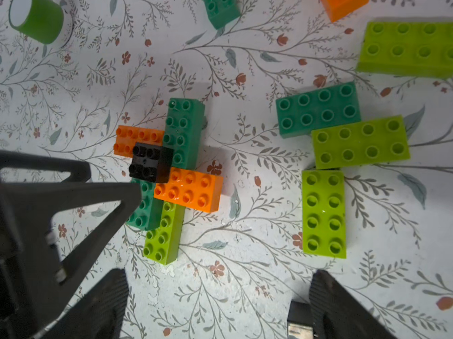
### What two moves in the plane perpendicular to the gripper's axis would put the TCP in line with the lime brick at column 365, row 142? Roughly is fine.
Right 4 in, up 1 in.

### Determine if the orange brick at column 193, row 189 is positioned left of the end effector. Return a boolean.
True

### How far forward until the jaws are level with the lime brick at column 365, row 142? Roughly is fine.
4 in.

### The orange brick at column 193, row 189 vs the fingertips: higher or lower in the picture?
Higher.

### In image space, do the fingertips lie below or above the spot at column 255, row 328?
Above.

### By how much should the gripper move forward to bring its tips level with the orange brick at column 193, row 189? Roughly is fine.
4 in.

